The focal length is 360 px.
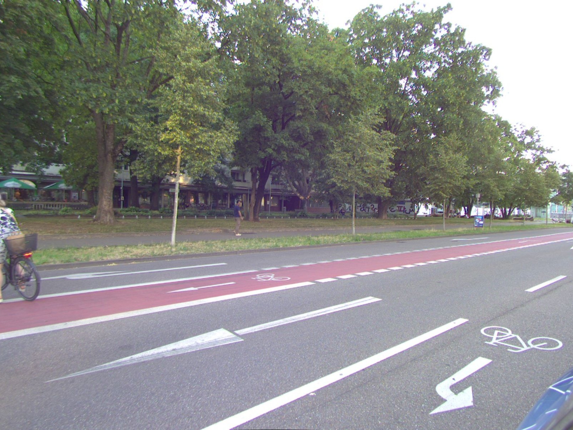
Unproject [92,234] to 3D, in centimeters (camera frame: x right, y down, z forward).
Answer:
(-798, 76, 1441)

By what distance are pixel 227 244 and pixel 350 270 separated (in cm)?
584

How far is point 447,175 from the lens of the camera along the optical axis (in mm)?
25979

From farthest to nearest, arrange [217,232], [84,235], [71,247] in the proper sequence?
[217,232], [84,235], [71,247]

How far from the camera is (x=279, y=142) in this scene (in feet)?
55.8

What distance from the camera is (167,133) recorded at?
11.6 meters

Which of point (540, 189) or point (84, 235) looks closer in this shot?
point (84, 235)

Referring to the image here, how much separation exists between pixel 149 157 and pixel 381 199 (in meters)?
26.1

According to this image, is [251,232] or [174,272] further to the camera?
[251,232]

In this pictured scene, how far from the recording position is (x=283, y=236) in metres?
17.0

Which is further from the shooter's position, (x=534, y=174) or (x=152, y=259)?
(x=534, y=174)

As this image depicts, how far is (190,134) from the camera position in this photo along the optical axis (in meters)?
11.8

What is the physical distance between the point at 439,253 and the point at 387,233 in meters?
8.80

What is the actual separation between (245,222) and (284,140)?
688 cm

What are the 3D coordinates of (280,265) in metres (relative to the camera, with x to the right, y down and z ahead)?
(-0.17, 1.32, 9.68)

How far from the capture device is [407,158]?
2763 centimetres

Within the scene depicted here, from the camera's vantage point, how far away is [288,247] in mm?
13917

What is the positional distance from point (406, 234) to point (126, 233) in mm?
14761

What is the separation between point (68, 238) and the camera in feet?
44.2

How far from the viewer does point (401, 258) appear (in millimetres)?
11452

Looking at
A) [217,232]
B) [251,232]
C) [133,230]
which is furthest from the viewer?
[251,232]

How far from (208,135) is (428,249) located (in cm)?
957

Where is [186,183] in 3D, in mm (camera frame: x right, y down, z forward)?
(-15812, -4777, 55265)
